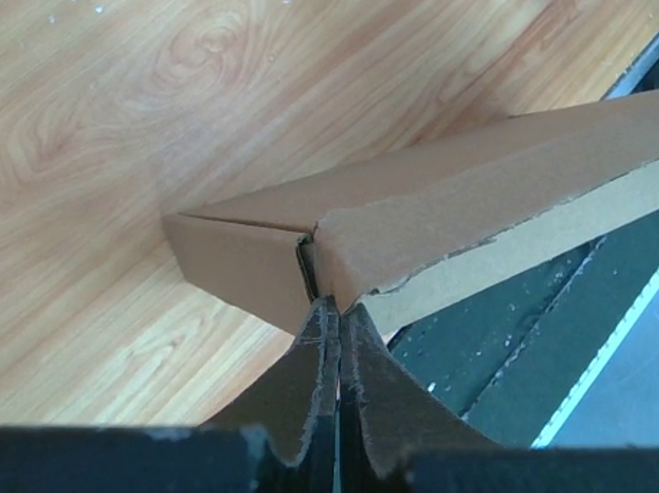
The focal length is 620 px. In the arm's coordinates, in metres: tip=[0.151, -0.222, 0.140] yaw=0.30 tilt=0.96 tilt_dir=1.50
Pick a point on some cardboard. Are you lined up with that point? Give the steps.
Cardboard: at (399, 232)
Spot straight below the gripper: (195, 271)
Offset right in the picture ≈ 0.011 m
Offset up in the picture ≈ 0.019 m
Picture right, in the arm's axes = (cos(yaw), sin(yaw)) = (cos(0.30), sin(0.30)) = (0.955, 0.296)
Picture up, in the arm's axes = (-sin(yaw), cos(yaw)) = (-0.296, 0.955)
Move = offset right · picture right + offset up · picture up = 0.011 · (0.955, 0.296) + 0.019 · (-0.296, 0.955) = (0.005, 0.021) m
Target = tip + move = (0.151, -0.222) + (0.005, 0.021) = (0.156, -0.201) m
Distance to move = √(0.005² + 0.021²) = 0.022 m
Lined up (within 0.02 m)? 0.022 ≥ 0.02, so no
